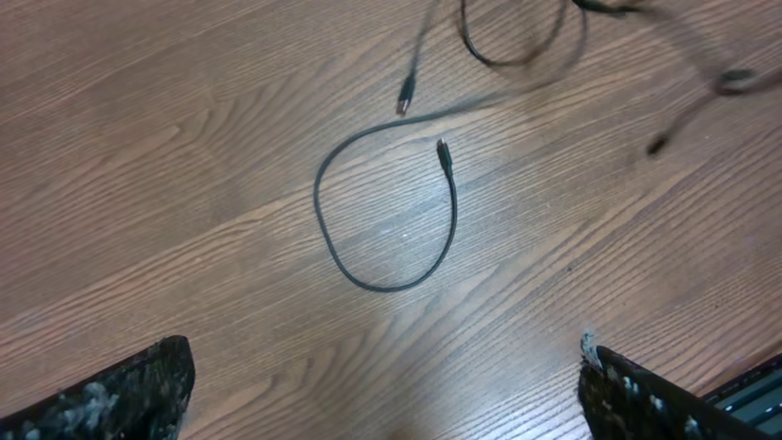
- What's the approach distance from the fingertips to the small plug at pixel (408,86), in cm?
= 38.7
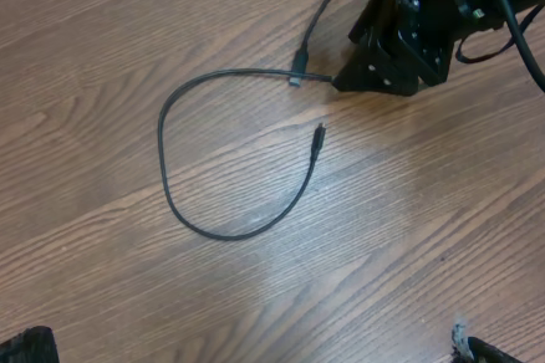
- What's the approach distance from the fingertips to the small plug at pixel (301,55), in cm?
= 39.5
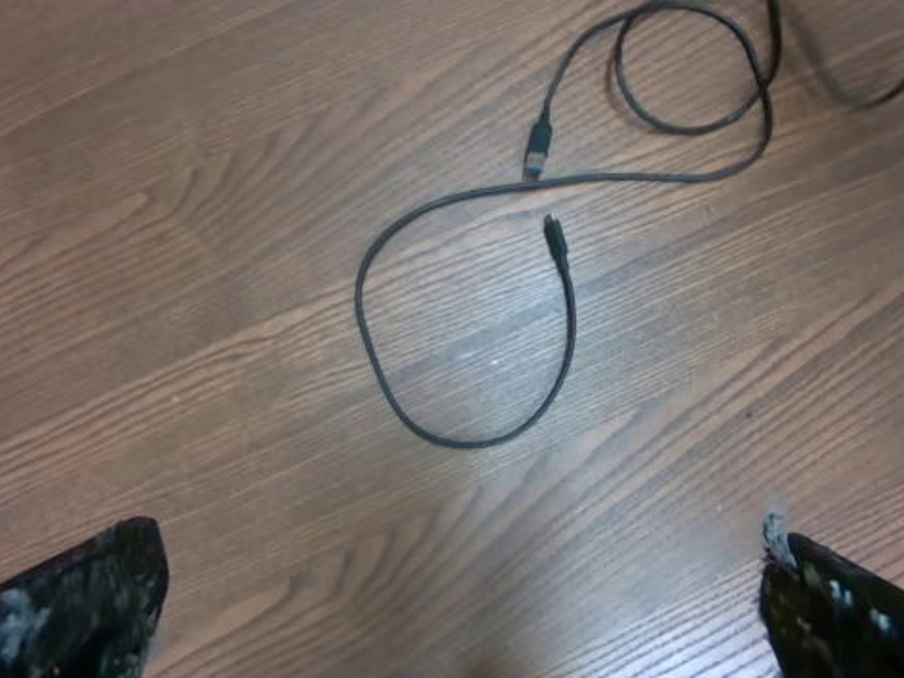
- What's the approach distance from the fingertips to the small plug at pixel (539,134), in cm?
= 37.9
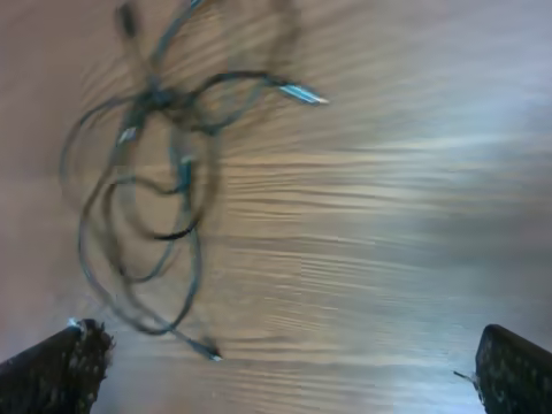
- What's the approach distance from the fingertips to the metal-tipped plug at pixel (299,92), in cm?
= 23.7
